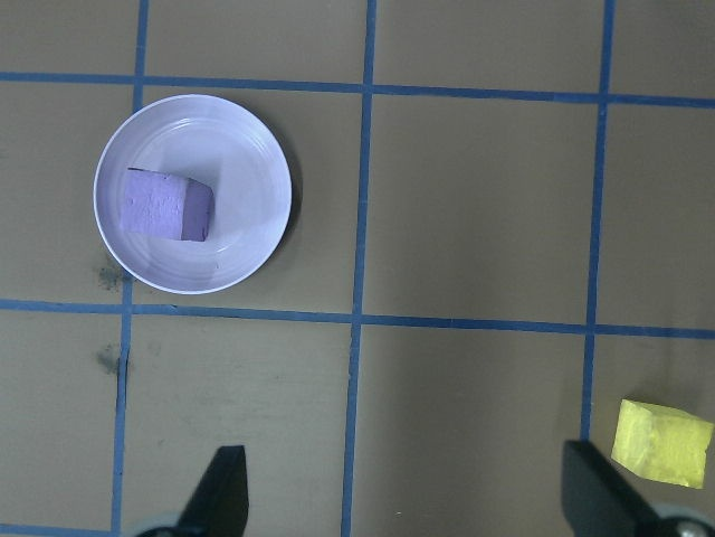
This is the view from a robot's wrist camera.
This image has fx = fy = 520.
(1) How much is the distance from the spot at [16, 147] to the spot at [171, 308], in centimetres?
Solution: 23.9 centimetres
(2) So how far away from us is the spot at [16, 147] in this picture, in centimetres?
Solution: 54.4 centimetres
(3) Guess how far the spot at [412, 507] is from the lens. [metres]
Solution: 0.532 metres
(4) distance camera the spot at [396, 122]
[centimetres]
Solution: 53.6 centimetres
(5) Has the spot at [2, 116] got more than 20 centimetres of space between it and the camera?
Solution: yes
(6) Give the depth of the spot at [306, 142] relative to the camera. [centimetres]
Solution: 53.8 centimetres
